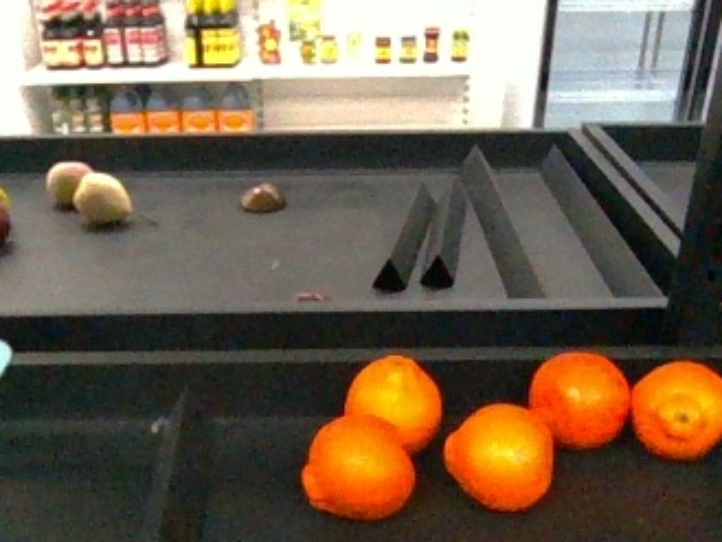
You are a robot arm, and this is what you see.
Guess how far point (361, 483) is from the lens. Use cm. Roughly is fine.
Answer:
That's 73 cm.
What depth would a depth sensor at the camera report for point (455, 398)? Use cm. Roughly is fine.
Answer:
Its depth is about 89 cm.
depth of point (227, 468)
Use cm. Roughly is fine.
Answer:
82 cm from the camera.
